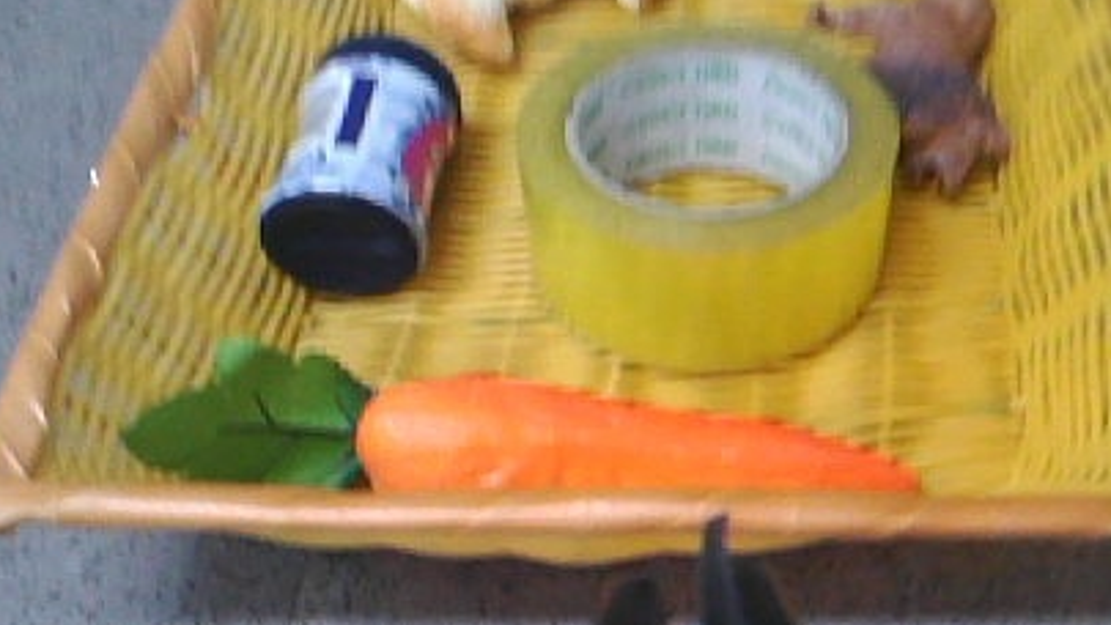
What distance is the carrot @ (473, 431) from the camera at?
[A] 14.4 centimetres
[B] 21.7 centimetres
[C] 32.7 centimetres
C
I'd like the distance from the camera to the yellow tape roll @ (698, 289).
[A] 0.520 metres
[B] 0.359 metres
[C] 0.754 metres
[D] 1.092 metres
B
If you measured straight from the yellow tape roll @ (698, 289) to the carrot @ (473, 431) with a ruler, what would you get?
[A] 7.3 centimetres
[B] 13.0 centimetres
A
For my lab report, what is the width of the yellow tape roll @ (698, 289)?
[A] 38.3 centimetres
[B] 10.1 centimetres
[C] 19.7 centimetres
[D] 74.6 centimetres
B
